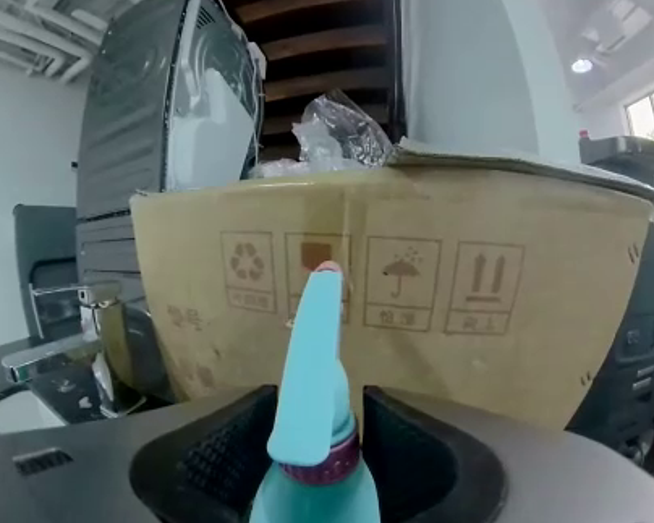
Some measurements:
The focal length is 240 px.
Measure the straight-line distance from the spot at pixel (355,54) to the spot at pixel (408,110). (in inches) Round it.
27 inches
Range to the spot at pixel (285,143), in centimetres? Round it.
197 centimetres
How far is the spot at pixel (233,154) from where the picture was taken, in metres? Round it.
0.75 metres
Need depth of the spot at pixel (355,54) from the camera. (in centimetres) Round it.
125 centimetres
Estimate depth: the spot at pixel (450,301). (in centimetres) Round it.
16 centimetres
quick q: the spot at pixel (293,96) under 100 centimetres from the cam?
No
